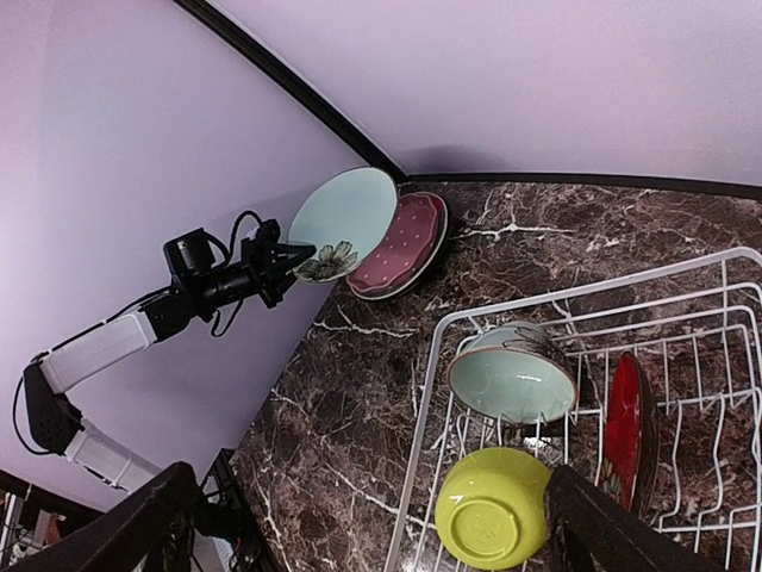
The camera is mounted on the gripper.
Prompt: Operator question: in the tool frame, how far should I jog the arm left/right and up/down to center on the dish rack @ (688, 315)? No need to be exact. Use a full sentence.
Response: The sideways and vertical offset from the gripper's axis to the dish rack @ (688, 315) is 12 in right and 3 in down.

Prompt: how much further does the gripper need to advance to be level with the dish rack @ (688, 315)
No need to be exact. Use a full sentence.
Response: The axial distance from the jaws to the dish rack is 8 in.

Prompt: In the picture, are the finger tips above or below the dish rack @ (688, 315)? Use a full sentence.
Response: The finger tips appear below the dish rack @ (688, 315) in the picture.

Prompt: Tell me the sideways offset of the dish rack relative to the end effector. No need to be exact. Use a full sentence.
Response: Measured sideways from the fingers, the position of the dish rack is 12 in right.

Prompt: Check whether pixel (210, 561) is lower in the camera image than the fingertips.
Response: Yes.

